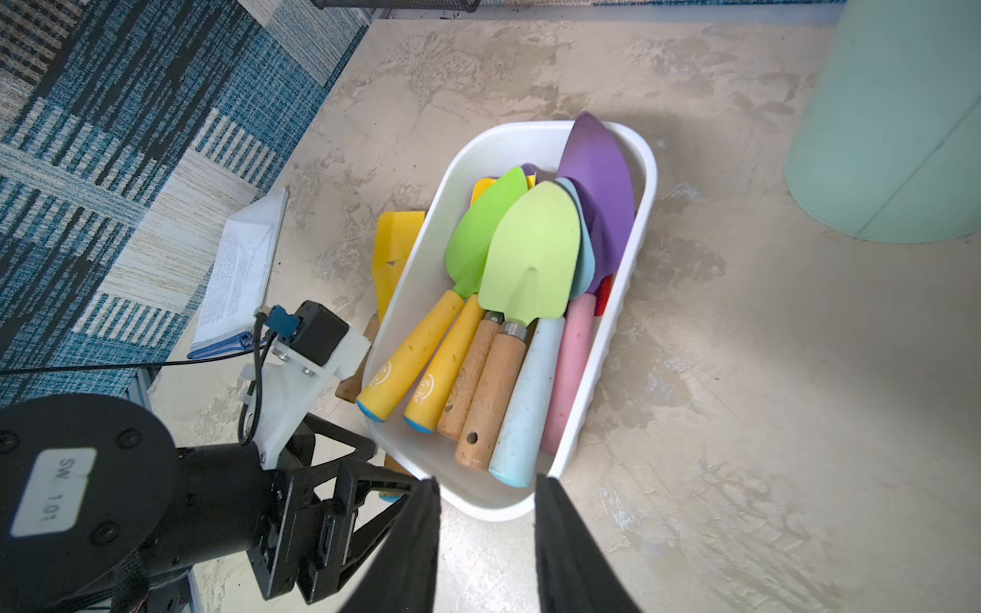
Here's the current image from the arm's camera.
> How far apart are the jaw tips and the white storage box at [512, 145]? Roughly is fine.
0.25 meters
> Quick sanity check: is the purple blade closer than 0.092 meters to the end effector tips? (Y/N)
N
